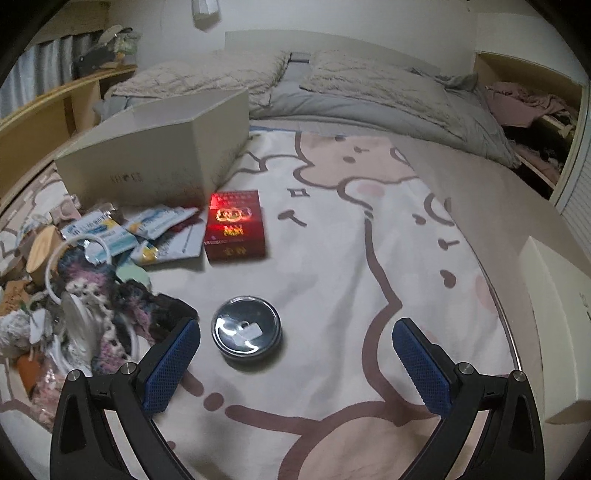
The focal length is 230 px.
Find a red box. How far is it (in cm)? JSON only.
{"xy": [235, 227], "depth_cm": 20.4}
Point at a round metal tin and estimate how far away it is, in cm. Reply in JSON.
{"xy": [246, 331], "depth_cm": 14.3}
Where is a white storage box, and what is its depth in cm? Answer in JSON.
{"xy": [155, 151], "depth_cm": 20.9}
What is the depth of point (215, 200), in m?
0.232
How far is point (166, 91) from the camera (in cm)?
58.4
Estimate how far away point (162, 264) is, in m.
0.191
